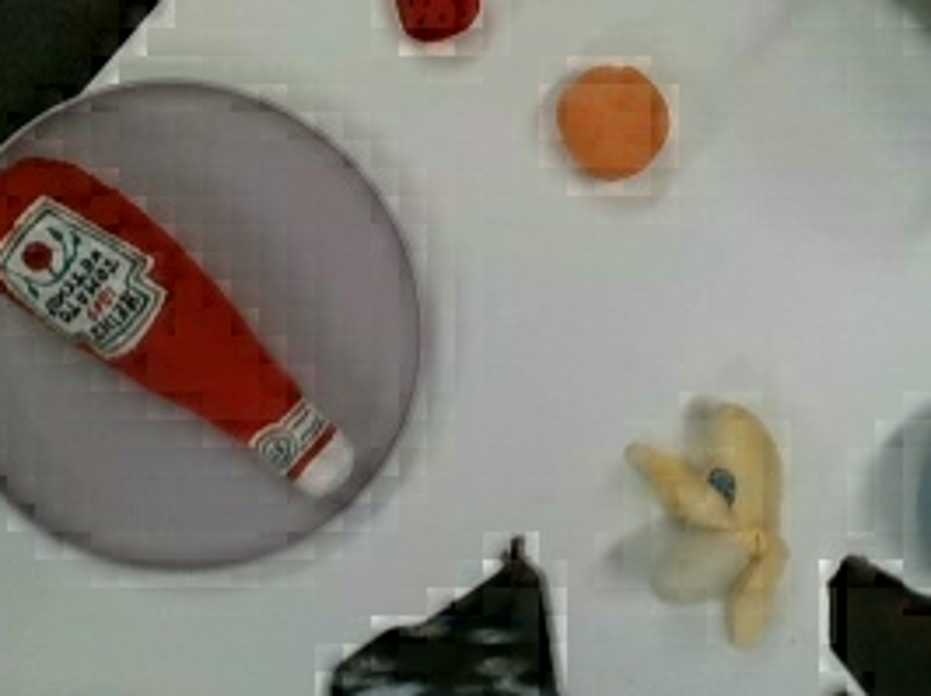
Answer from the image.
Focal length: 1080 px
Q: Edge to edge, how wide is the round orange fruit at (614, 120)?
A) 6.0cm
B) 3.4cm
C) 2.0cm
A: A
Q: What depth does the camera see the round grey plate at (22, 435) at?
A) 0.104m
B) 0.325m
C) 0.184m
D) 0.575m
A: D
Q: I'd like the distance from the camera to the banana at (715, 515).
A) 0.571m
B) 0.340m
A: A
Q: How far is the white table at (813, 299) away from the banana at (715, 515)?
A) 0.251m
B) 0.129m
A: B
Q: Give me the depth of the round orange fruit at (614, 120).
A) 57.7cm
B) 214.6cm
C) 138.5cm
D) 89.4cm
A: A
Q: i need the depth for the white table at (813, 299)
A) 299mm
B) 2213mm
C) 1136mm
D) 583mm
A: D
